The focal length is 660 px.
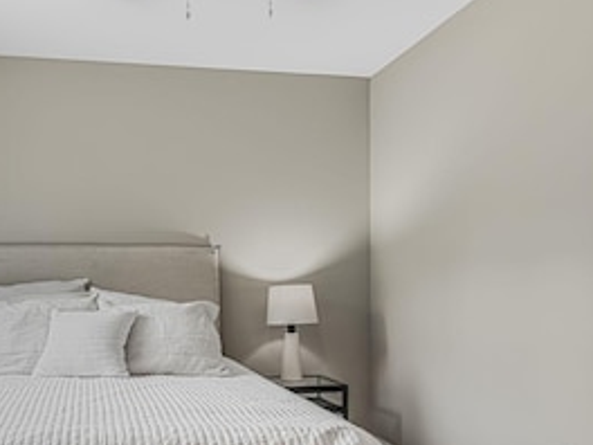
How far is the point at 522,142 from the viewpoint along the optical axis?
9.66ft

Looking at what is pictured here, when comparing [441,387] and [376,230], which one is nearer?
[441,387]

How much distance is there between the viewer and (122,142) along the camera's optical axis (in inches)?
150

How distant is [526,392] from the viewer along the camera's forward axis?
2.85 m

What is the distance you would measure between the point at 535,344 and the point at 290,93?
2.15m

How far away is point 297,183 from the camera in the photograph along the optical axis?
13.6ft

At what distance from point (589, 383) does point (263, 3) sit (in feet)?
6.93

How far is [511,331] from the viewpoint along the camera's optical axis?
9.74ft

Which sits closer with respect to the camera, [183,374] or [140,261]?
[183,374]

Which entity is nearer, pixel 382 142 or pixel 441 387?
pixel 441 387

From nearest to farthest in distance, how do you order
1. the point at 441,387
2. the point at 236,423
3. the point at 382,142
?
the point at 236,423
the point at 441,387
the point at 382,142

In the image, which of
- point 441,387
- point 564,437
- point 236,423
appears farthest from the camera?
point 441,387

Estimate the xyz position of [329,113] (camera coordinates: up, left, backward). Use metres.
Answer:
(0.67, -0.17, -4.27)

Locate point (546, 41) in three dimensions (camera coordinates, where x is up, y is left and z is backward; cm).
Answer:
(69, -95, -284)

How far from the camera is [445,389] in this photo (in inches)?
135

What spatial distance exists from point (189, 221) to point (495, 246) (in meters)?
1.72

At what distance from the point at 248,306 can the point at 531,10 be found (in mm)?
2115

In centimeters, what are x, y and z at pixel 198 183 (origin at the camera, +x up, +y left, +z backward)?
(23, 61, -395)

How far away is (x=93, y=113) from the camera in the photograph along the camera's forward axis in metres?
3.78

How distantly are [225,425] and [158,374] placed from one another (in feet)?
3.79

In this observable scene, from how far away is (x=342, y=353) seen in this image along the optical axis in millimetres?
4150

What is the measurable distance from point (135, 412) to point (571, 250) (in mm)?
1737

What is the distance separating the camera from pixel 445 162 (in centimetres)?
351
